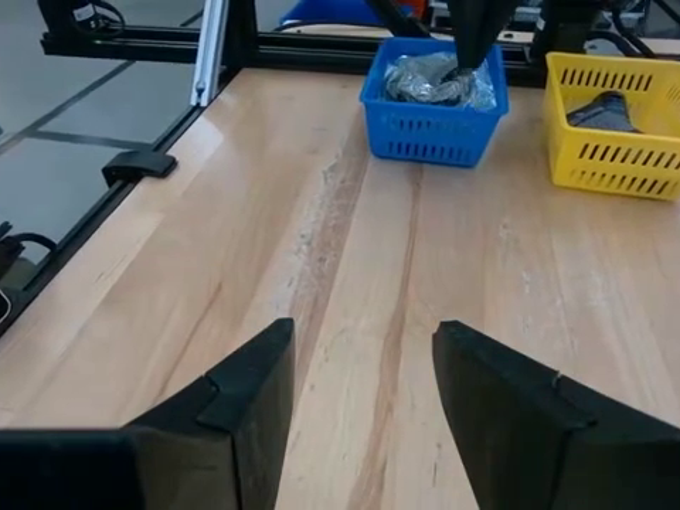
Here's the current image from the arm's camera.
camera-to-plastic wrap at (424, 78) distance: 397 mm
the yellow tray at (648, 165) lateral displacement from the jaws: 219 mm right
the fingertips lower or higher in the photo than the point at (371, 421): higher
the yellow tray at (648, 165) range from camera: 324 mm
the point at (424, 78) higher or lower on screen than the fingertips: higher
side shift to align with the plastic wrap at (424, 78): 78 mm right
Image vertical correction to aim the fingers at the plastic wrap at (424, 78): up
